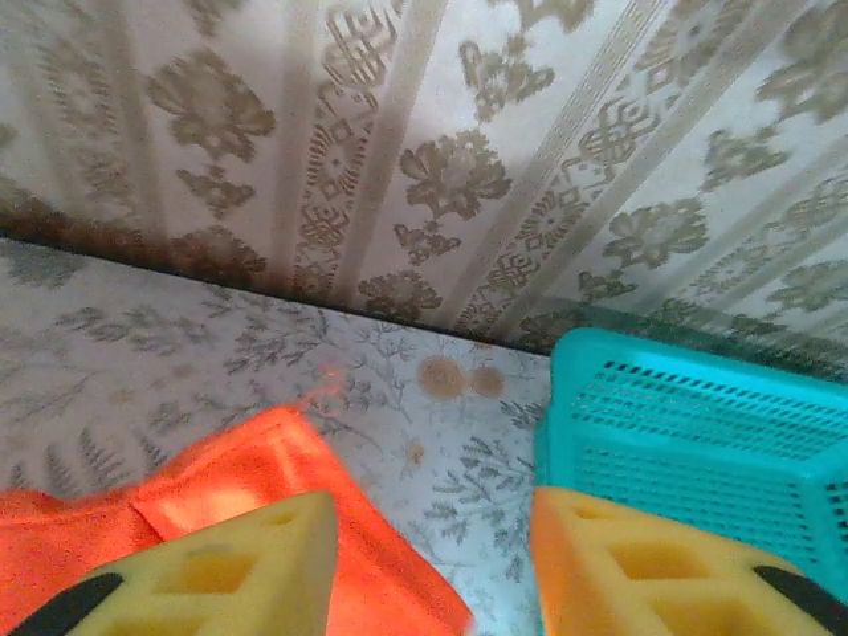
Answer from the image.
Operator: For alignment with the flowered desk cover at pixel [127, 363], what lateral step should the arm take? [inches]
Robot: left by 8.2
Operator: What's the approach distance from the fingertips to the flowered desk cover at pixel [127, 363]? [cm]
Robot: 24.3
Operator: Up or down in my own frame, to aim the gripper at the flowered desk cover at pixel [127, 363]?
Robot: down
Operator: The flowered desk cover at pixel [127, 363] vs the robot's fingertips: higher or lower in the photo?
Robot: higher
